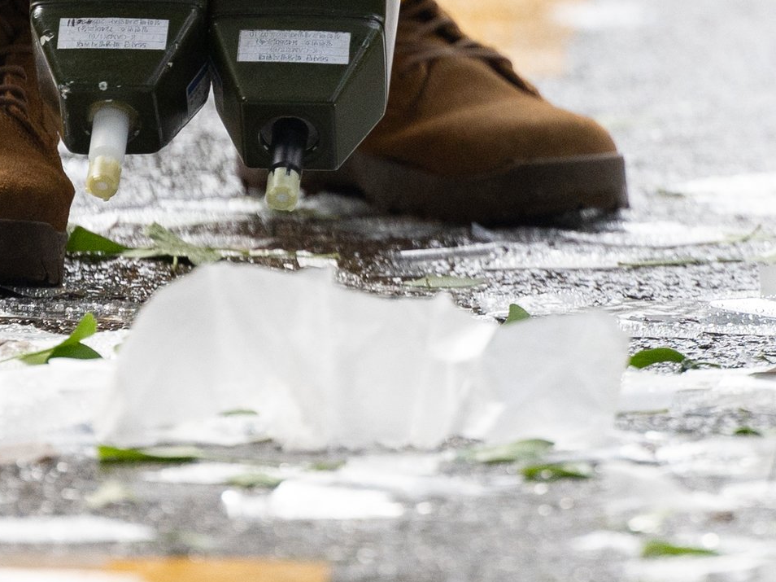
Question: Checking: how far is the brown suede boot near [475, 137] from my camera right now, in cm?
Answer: Roughly 175.0 centimeters from the viewpoint.

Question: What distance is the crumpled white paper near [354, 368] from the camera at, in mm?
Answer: Its depth is about 1257 millimeters.

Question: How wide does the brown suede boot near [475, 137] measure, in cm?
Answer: I'd put it at 10.4 centimeters.

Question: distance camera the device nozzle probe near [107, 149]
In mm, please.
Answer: Maybe 1396 millimeters.

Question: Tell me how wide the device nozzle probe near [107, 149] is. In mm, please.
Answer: The device nozzle probe near [107, 149]: about 18 millimeters.

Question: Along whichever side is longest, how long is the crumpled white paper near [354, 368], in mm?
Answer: It's 211 millimeters long.

